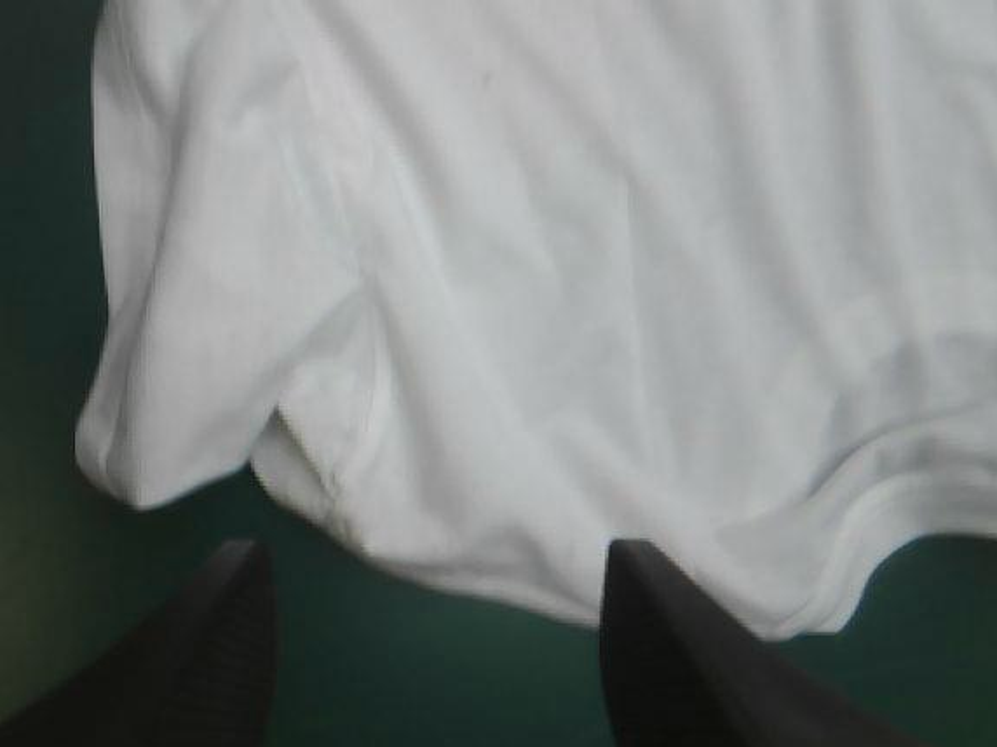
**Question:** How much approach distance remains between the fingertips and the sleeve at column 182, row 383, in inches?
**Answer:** 5.5 in.

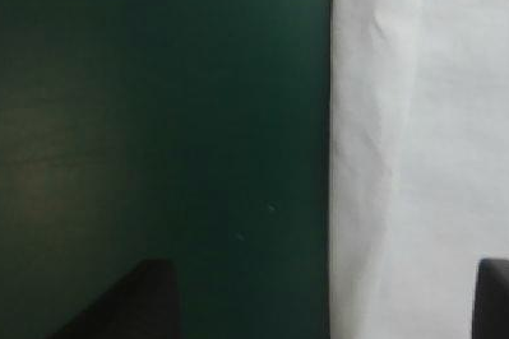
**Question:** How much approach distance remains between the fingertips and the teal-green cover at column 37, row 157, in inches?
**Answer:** 3.2 in.

